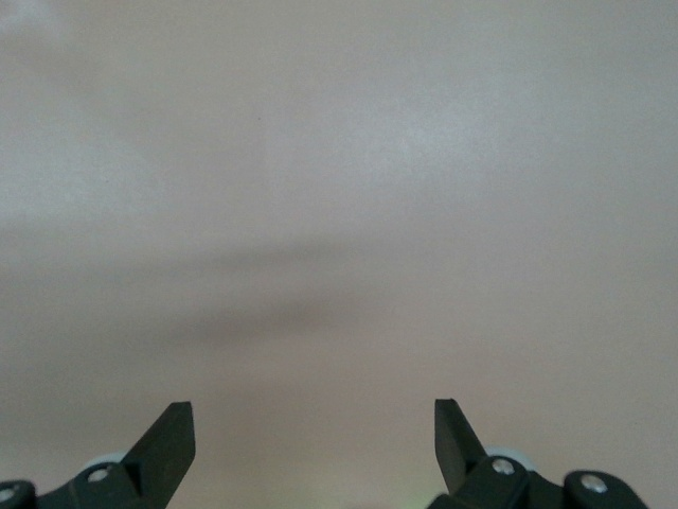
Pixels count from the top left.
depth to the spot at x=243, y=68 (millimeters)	577
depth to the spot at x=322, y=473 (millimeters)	688
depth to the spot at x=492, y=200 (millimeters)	596
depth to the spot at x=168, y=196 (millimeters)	614
